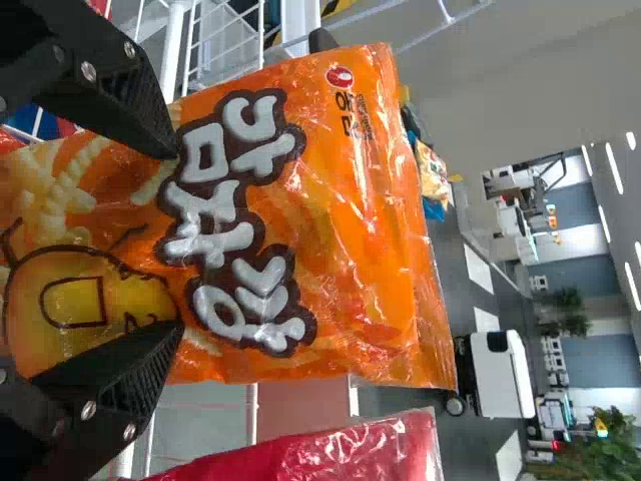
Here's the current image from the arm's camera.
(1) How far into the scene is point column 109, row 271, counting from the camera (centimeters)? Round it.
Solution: 16
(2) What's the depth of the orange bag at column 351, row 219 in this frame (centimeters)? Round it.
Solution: 15
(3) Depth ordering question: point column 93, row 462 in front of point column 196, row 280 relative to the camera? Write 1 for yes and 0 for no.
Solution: 1
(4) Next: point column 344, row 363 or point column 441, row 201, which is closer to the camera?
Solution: point column 344, row 363
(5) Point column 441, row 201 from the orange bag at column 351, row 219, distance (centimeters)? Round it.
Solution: 129
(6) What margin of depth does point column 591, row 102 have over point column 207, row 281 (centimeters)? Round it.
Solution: 128
